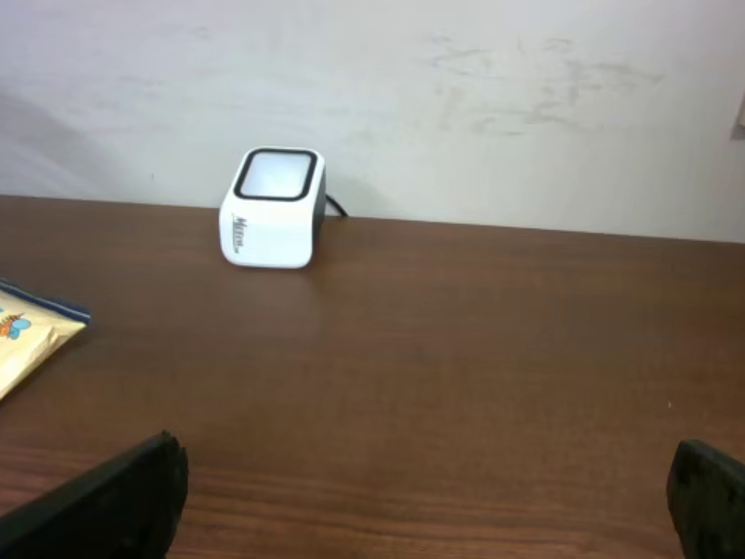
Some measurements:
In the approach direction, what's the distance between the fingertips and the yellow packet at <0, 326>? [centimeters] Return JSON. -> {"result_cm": 21.8}
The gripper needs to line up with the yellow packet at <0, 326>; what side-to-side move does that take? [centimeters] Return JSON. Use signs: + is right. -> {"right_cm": -28.8}
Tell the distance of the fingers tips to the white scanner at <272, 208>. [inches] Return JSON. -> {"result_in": 16.7}
